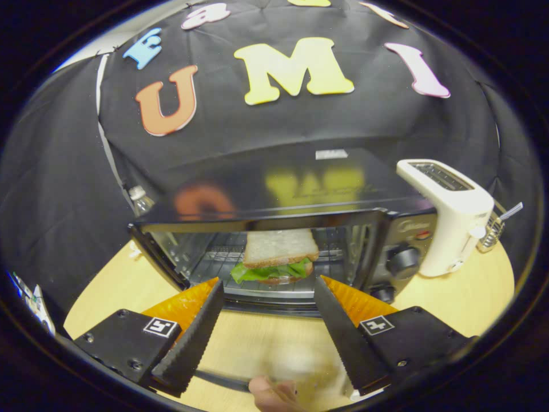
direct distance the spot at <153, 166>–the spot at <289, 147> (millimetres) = 572
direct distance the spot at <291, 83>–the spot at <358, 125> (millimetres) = 254
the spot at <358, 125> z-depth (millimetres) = 487
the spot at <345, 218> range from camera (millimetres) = 134
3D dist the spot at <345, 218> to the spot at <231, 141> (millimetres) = 554
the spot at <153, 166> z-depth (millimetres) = 651
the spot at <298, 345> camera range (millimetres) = 176
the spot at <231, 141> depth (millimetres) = 582
